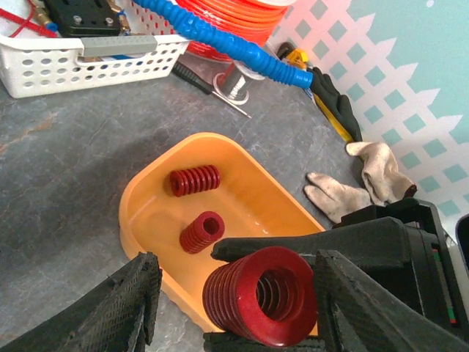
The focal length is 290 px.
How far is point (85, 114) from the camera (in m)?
0.322
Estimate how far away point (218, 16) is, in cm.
41.0
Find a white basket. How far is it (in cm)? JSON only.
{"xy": [38, 66], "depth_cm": 26.3}
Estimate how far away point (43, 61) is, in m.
0.263
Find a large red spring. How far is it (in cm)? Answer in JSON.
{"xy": [274, 281], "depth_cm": 10.3}
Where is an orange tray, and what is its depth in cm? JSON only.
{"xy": [256, 208], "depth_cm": 36.0}
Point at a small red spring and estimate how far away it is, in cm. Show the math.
Pixel: (199, 179)
Edge pixels: (171, 184), (220, 175)
Apparent span = sqrt((220 - 171)^2 + (184 - 175)^2) = 50 px
True span: about 5.7 cm
Distance = focal length * true span / apparent span = 290 * 5.7 / 50 = 33.1 cm
